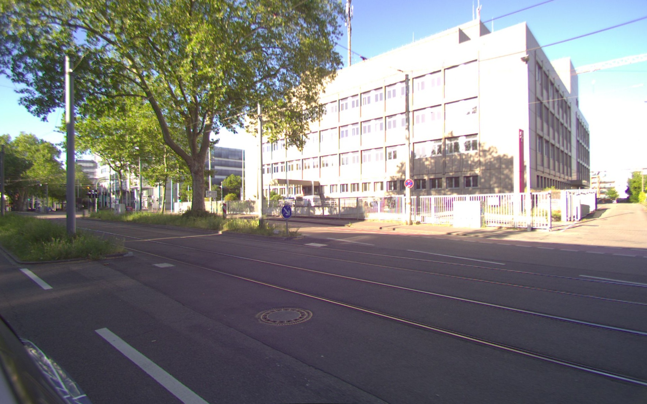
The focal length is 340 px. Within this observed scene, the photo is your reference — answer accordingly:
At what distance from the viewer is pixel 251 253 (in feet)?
34.2

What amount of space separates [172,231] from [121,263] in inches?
491

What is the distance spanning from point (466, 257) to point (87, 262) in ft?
33.4

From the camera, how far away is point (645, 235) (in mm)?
15077

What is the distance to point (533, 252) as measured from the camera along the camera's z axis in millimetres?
10350

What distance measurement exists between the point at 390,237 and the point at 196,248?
27.6 ft

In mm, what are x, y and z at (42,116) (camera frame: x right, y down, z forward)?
(-15991, -4758, 19467)

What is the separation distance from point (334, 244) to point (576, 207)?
19598mm

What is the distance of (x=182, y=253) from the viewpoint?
10.7 m

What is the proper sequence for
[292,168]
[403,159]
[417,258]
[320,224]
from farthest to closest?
1. [292,168]
2. [403,159]
3. [320,224]
4. [417,258]

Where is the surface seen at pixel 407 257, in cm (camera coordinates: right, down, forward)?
(254, 156, 958)

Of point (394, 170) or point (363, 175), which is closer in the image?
point (394, 170)

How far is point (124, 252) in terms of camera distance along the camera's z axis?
9920mm

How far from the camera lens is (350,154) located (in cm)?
5724

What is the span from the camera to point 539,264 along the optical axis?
27.1 feet

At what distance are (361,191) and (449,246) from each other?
4400 cm

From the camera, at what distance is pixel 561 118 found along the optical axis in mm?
58633

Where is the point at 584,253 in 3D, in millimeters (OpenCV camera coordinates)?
(7998, 1540, 10121)

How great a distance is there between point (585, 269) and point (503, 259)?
181 cm

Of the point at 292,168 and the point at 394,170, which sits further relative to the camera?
the point at 292,168

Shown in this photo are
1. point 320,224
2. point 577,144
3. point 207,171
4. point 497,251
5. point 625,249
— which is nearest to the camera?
point 497,251

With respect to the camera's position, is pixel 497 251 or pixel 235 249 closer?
pixel 497 251

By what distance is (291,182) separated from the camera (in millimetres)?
57064
